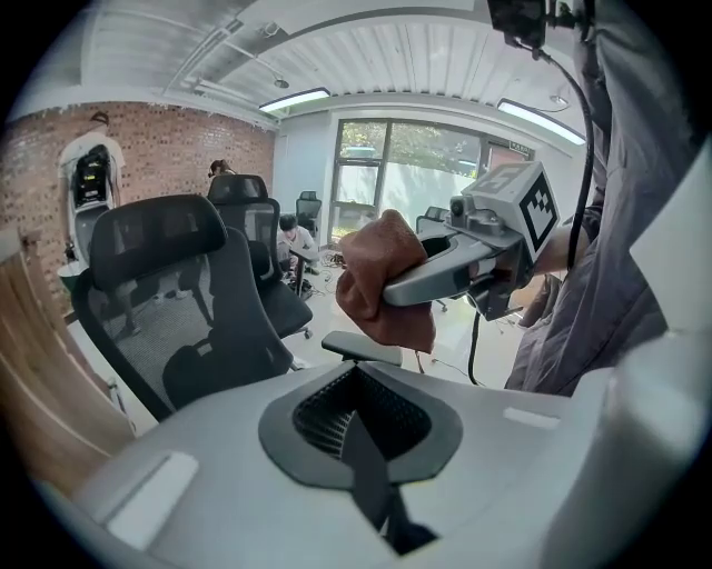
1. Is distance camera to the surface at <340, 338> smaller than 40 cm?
no
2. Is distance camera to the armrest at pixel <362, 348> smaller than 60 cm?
yes
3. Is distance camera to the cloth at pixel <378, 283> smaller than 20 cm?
yes
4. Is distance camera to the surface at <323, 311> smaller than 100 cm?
no
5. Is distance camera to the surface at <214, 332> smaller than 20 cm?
no
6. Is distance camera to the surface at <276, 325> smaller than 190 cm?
yes
